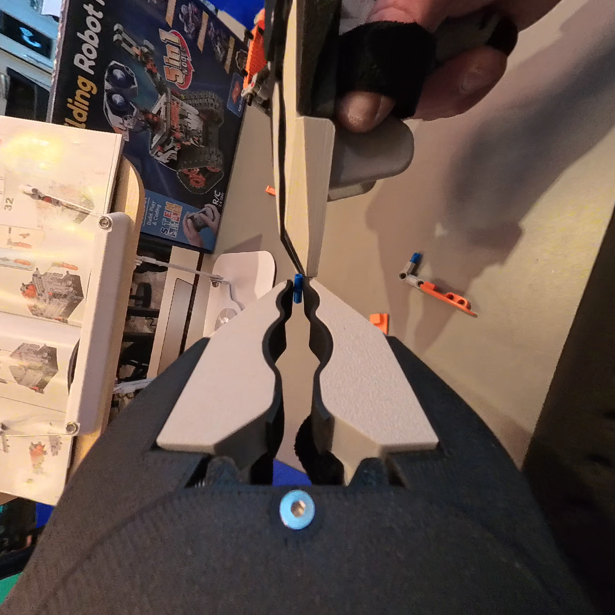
How far is the spot at pixel <213, 362> to the spot at pixel <571, 437>? Give it in mm. Number only.
174

In this picture, how far from the camera is the spot at pixel <232, 266>? Give it in mm. Number only.
427

Which is more close to camera, the spot at pixel <571, 437> or the spot at pixel <213, 362>?
spot at pixel <213, 362>

Okay, how far behind the spot at pixel <331, 425> does the spot at pixel <273, 2> sit? Give it in mm. Number only.
56

how far away is the spot at pixel <589, 425> from the camera in this shot
Give it in mm. Number only.
138

Camera-to-spot at pixel <507, 34> range? Give it in mm. Number only.
128

